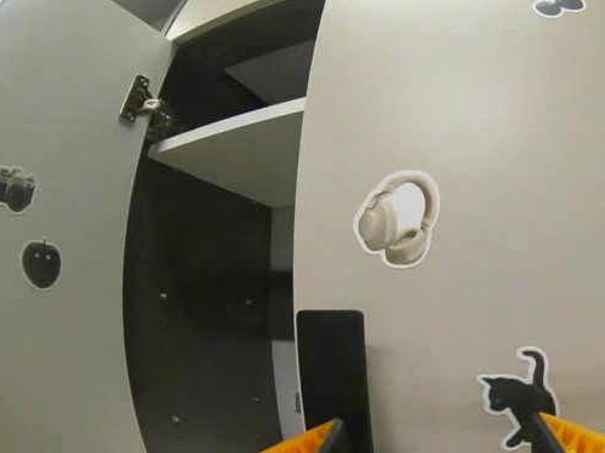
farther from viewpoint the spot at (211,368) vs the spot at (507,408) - The spot at (211,368).
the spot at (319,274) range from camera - 218 mm.
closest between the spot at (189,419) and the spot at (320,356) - The spot at (320,356).
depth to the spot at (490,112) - 190 mm.
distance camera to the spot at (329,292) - 212 mm.
